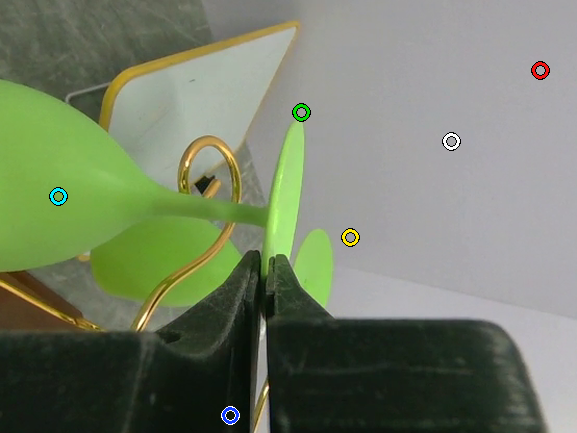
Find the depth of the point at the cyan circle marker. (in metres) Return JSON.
{"value_m": 0.141}
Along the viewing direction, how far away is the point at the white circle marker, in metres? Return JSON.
{"value_m": 0.514}
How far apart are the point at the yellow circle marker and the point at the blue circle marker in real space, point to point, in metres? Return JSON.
{"value_m": 0.672}
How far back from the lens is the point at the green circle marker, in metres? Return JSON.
{"value_m": 0.578}
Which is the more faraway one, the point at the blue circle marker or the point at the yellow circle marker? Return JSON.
{"value": "point at the yellow circle marker"}
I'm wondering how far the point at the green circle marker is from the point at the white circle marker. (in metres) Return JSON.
{"value_m": 0.204}
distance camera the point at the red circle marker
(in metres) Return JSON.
{"value_m": 0.413}
